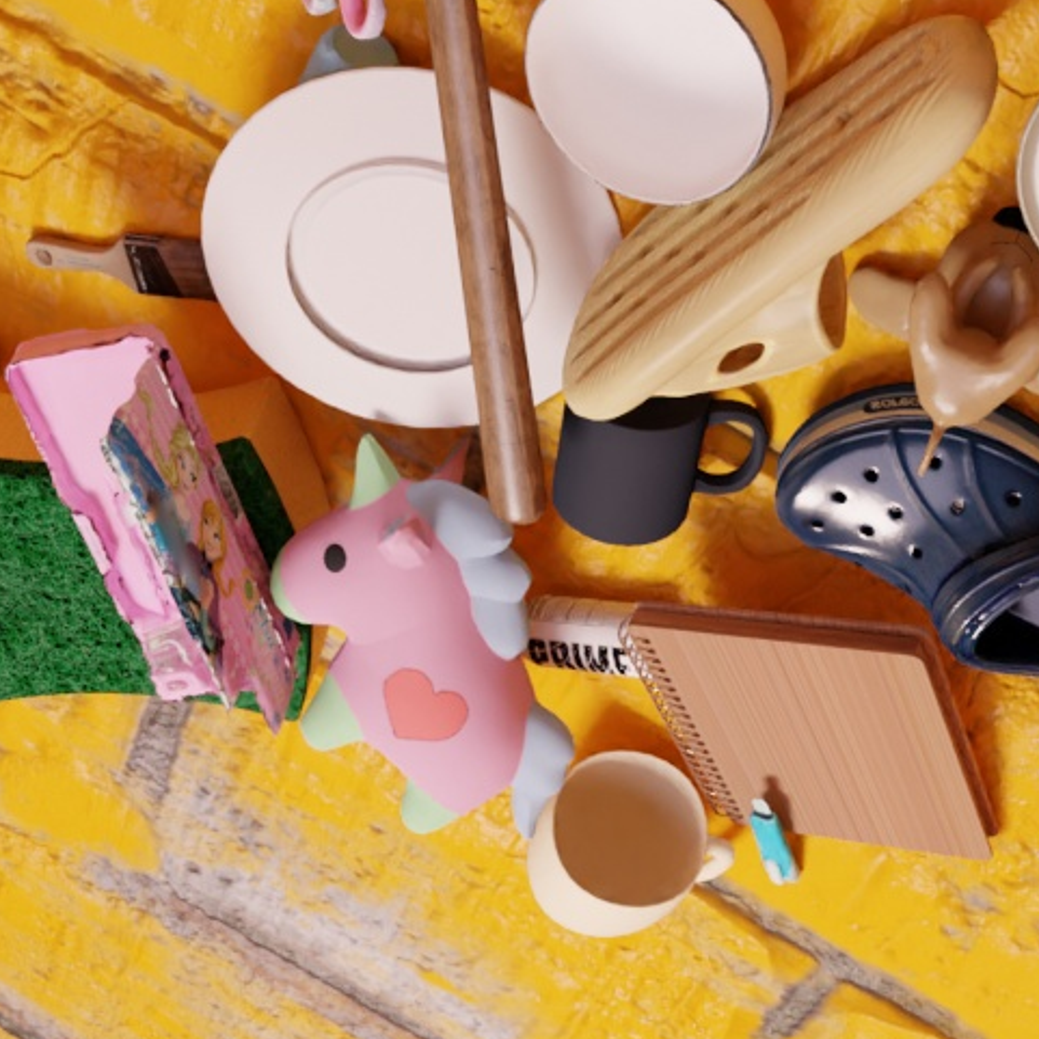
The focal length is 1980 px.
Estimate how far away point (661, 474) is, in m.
0.96
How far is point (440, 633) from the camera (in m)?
1.01
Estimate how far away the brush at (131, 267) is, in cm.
109.2
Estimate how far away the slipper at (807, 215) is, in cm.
87.8
